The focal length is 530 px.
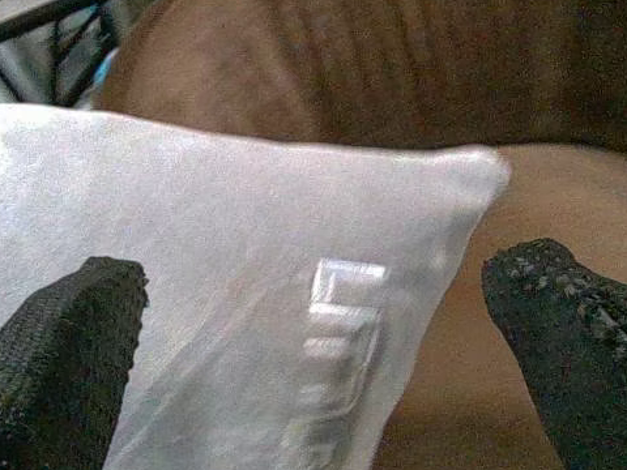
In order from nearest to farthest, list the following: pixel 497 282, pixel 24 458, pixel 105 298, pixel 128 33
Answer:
pixel 24 458, pixel 105 298, pixel 497 282, pixel 128 33

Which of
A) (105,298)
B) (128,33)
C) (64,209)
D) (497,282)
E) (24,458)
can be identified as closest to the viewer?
(24,458)

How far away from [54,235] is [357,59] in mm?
627

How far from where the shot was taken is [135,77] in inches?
25.50

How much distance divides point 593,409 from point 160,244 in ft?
0.397

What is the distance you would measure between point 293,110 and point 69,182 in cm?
61.4

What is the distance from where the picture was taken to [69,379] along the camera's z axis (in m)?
0.069

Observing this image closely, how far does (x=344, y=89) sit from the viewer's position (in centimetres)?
73.4

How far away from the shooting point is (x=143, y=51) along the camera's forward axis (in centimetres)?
65.8

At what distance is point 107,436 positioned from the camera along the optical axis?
7.8cm

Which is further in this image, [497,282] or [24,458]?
[497,282]

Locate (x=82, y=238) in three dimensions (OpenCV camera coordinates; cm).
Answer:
(-6.8, 0.1, 15.1)

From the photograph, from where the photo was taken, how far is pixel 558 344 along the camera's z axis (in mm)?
83

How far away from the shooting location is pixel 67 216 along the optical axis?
15.0 centimetres

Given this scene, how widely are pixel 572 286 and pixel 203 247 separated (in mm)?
107

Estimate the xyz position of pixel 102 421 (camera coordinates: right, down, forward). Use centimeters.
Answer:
(-3.2, 2.8, 7.7)

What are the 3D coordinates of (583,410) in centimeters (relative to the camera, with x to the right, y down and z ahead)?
(3.9, 2.5, 7.9)

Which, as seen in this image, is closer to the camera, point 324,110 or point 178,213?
point 178,213

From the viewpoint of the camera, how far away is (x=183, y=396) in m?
0.148

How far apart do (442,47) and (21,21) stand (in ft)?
2.339

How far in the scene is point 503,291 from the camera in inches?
3.97

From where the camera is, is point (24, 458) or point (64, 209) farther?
point (64, 209)
